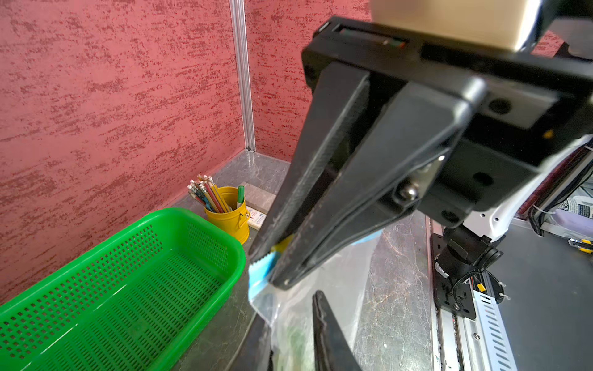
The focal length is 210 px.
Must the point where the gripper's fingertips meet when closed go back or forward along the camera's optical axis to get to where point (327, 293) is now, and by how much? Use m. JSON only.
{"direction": "forward", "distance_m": 0.224}

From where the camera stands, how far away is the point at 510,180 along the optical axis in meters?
0.08

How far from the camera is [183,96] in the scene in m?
0.61

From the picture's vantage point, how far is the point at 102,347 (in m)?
0.35

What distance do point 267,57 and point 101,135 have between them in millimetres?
547

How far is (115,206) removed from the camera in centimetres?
51.7

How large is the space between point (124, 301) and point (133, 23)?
0.55 metres

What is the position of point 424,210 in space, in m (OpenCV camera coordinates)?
(0.068, 0.013, 0.109)

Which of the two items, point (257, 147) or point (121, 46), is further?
point (257, 147)

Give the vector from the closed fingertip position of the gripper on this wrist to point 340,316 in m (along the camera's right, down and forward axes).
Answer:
(0.072, 0.143, 0.230)

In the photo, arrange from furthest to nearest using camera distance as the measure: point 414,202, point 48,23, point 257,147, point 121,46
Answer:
1. point 257,147
2. point 121,46
3. point 48,23
4. point 414,202

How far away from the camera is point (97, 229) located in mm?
496

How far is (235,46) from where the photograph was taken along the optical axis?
746mm

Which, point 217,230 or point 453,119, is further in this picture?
point 217,230

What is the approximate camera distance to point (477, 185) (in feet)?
0.29

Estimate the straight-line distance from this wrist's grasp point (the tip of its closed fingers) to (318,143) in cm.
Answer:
6.7

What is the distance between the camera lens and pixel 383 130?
70 mm

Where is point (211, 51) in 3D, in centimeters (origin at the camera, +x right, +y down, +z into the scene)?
(-26.4, -39.3, 66.0)

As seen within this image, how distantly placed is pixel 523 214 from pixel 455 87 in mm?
881

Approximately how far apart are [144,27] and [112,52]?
3.74 inches

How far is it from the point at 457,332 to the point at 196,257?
562 mm

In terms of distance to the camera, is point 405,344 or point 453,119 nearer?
point 453,119

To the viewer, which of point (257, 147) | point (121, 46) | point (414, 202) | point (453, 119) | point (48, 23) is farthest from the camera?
point (257, 147)

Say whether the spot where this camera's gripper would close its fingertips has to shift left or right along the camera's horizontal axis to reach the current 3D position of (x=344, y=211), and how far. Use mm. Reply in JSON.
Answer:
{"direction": "right", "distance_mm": 17}

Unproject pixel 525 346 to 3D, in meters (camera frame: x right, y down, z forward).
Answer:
(0.427, 0.280, 0.383)

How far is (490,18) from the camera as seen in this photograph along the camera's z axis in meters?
0.06

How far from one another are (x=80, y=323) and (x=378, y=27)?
59.2 cm
